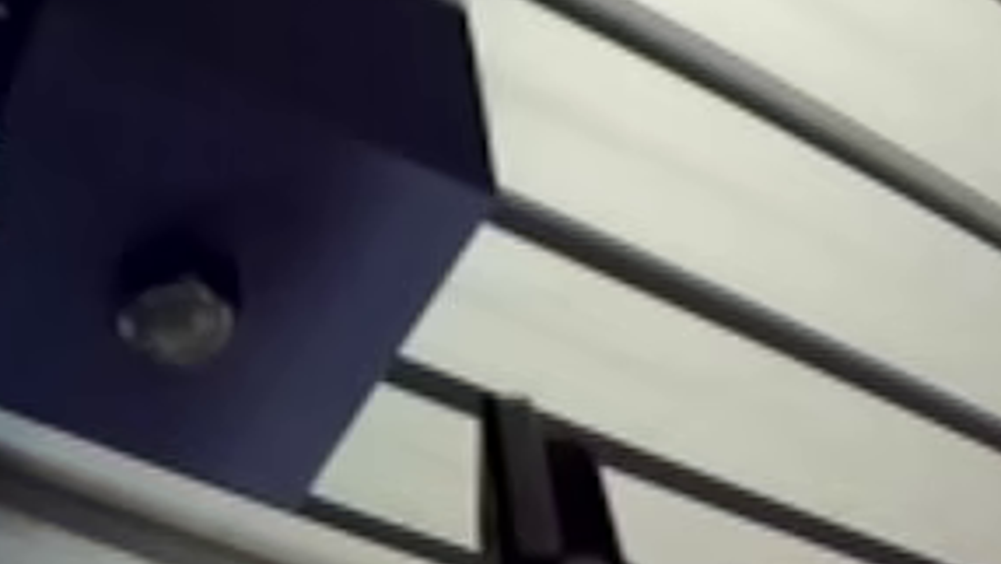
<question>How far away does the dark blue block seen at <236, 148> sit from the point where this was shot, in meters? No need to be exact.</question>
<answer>0.20 m.</answer>
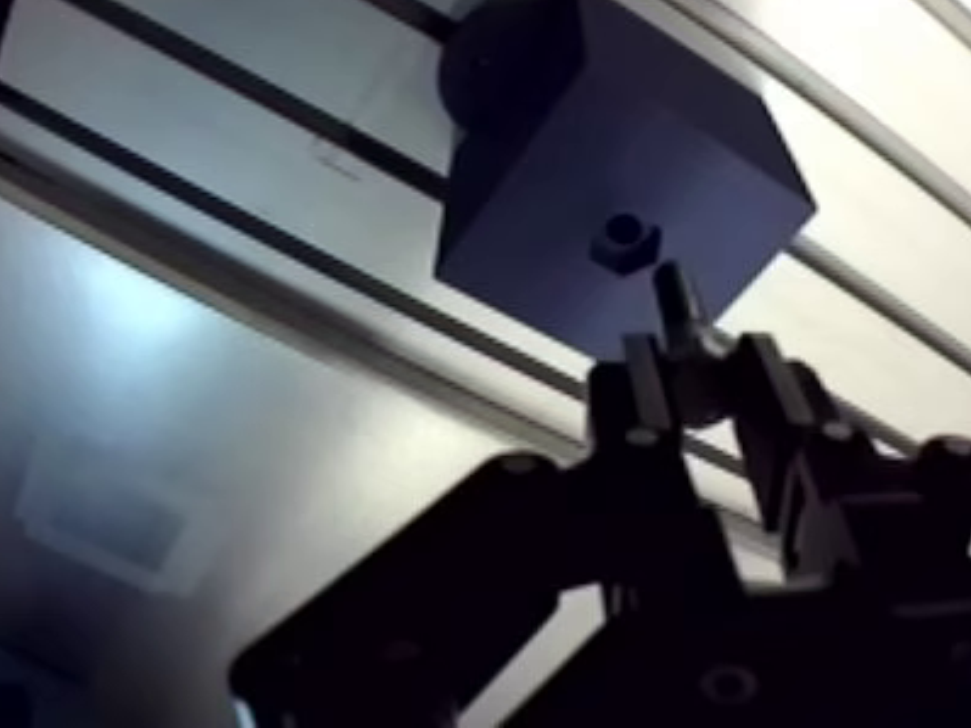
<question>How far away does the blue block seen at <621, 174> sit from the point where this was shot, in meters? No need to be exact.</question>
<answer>0.23 m.</answer>
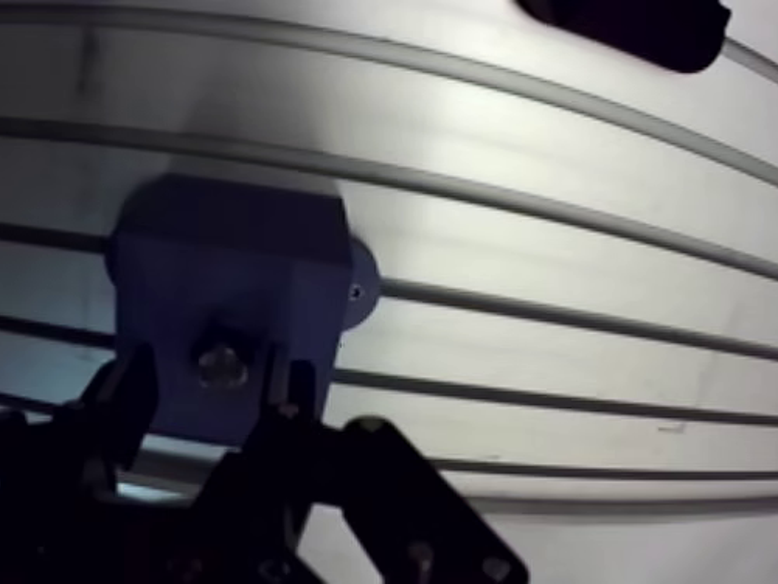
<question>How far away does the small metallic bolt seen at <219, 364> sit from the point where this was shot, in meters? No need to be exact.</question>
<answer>0.19 m.</answer>
